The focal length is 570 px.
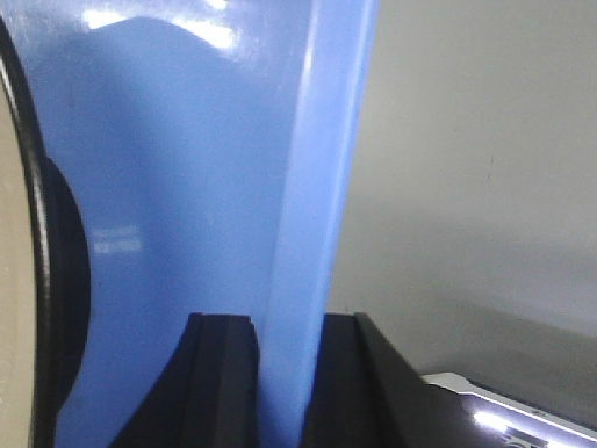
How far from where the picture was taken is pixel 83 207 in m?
0.173

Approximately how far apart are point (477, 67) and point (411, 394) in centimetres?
97.8

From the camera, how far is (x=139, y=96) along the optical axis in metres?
0.158

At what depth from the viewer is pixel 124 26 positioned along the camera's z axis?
0.159 m

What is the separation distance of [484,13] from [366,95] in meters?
0.260

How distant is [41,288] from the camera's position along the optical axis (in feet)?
0.335

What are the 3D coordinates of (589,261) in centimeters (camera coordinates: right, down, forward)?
(45.9, 5.9, 93.5)

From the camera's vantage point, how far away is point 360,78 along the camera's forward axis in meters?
0.108

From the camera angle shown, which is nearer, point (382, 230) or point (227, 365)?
point (227, 365)

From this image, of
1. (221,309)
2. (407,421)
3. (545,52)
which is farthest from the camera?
(545,52)

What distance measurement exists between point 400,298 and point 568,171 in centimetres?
37.0

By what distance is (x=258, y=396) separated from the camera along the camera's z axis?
99 mm

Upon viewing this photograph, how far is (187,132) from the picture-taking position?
0.151 metres

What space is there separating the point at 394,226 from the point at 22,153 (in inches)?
37.34

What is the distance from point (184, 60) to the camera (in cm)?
15.1

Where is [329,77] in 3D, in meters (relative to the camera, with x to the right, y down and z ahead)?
(0.006, -0.029, 0.113)

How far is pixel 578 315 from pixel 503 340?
137mm

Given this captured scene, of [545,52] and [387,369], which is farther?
[545,52]

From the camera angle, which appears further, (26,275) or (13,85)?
(26,275)

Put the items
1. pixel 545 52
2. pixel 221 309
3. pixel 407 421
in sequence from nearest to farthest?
pixel 407 421 < pixel 221 309 < pixel 545 52

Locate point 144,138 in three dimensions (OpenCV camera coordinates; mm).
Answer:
(-43, -24, 159)

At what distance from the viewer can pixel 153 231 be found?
0.159 metres

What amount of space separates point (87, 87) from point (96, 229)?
42mm
